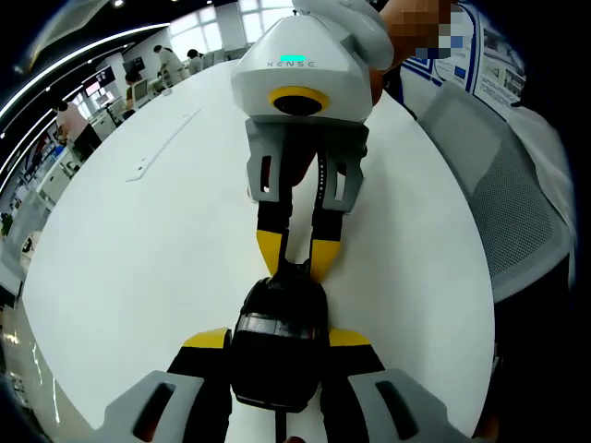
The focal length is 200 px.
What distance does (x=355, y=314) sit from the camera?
154 millimetres

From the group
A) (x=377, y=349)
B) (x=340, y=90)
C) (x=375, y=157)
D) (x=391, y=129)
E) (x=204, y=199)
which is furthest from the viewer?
(x=391, y=129)

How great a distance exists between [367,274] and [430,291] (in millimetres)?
76

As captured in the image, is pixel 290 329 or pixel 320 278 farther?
pixel 320 278

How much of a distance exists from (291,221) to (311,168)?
0.092 metres

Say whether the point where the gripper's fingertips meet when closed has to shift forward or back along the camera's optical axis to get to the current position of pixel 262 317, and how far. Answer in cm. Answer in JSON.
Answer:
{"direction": "back", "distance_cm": 3.0}

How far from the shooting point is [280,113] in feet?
0.333

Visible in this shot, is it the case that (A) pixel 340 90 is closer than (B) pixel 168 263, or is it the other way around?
(A) pixel 340 90

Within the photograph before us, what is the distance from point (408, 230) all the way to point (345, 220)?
0.078 m

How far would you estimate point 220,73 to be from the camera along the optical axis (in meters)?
0.789

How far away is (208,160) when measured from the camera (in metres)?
0.287

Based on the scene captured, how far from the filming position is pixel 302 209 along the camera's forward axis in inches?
8.56

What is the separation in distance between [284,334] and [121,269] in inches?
9.69

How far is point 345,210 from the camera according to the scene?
0.449 feet

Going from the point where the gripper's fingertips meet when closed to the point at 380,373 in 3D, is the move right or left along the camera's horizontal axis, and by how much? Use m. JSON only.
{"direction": "right", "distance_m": 0.035}

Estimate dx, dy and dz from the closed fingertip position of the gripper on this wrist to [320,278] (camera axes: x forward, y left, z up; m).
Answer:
(0.043, -0.027, 0.021)

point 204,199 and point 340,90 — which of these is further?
point 204,199

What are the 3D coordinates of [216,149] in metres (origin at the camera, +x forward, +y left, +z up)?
(0.300, 0.116, 0.143)

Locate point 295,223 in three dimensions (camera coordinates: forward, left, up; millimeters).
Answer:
(208, -11, 10)

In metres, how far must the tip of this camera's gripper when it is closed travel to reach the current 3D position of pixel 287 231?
0.074

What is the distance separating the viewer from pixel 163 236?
0.214 m

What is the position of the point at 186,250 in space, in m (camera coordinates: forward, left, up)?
(0.201, 0.109, -0.019)

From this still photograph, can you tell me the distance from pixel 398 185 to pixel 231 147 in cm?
26.7

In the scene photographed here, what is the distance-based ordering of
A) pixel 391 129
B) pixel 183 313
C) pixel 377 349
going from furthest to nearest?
1. pixel 391 129
2. pixel 183 313
3. pixel 377 349

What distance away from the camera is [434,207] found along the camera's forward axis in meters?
0.207

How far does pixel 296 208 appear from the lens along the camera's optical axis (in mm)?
219

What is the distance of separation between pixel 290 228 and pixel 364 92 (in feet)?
0.506
